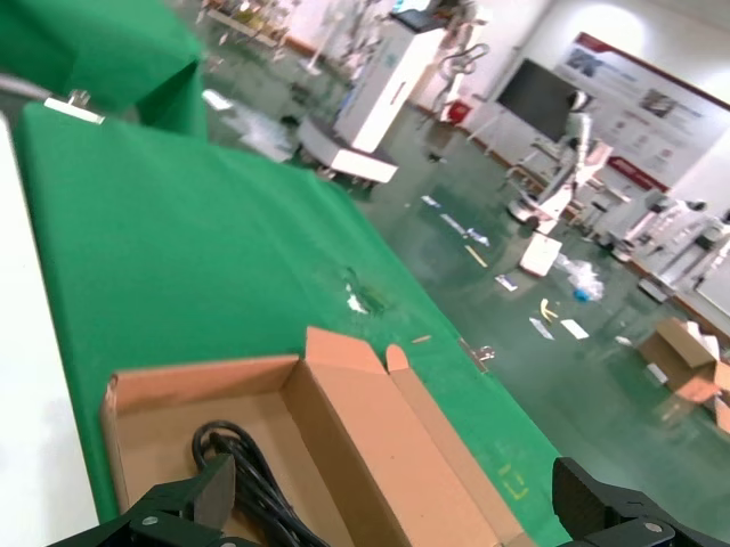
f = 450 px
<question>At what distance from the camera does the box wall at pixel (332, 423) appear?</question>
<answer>0.42 metres</answer>
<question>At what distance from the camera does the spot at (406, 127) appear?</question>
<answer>6.41 metres</answer>
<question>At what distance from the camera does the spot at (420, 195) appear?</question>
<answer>4.30 metres</answer>
